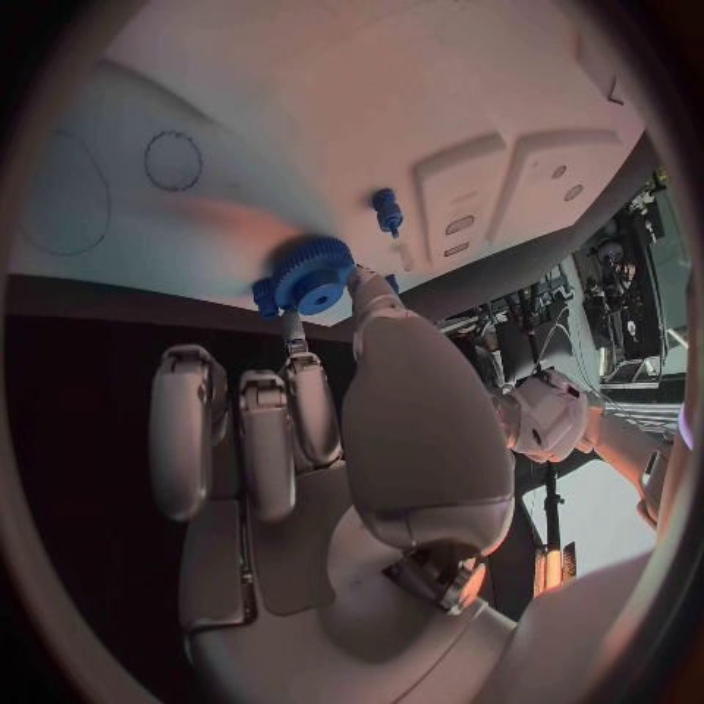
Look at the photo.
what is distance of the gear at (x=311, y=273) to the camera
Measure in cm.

About 12.2 centimeters.

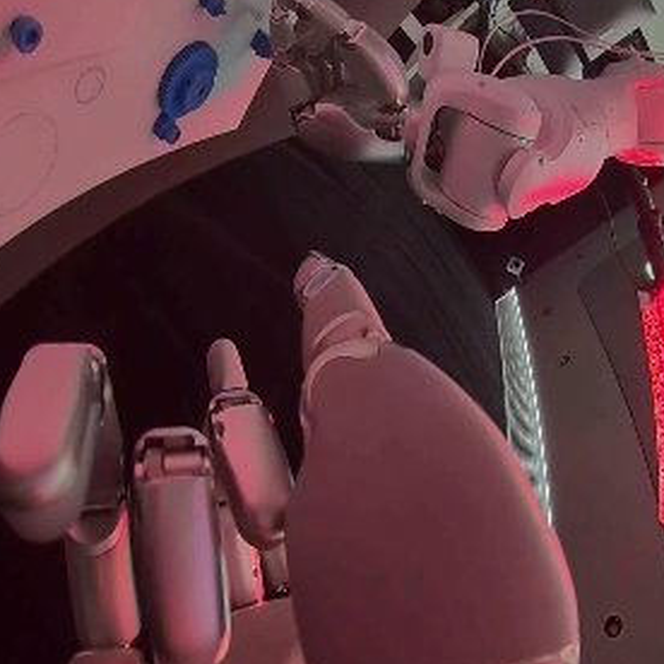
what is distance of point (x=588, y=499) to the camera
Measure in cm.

About 111.6 centimeters.

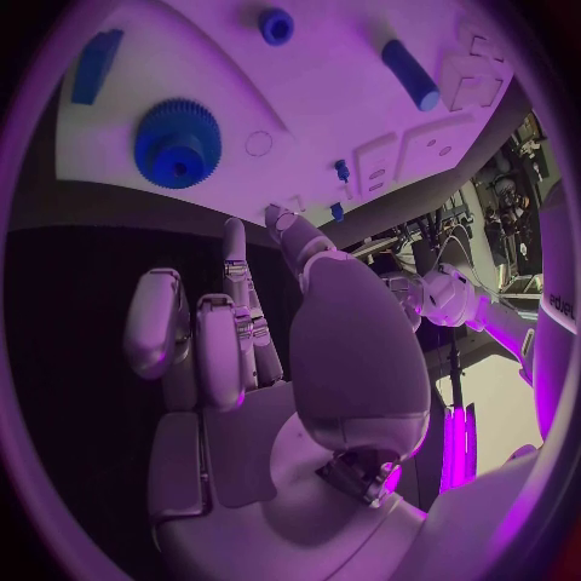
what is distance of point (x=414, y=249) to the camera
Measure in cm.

About 113.8 centimeters.

